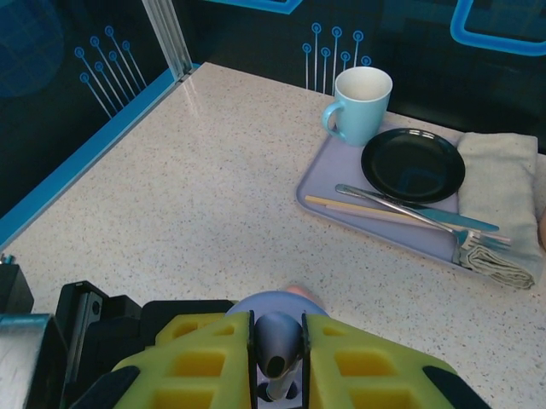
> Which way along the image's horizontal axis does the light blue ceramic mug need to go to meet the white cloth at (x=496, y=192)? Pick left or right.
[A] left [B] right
B
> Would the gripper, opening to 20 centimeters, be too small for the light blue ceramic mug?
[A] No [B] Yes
A
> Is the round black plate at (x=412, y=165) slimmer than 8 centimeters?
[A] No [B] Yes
A
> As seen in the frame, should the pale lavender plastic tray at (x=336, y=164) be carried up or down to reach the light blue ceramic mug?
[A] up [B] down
A
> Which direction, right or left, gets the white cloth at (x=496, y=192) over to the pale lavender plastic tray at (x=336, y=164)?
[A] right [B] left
B
